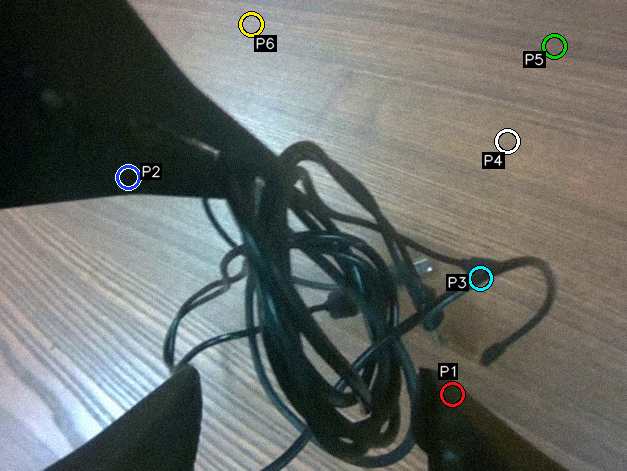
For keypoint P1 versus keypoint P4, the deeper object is keypoint P4.
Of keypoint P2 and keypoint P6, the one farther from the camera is keypoint P6.
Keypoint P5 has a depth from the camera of 11.3 in.
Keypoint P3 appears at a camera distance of 10.5 in.
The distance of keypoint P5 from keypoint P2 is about 12.5 in.
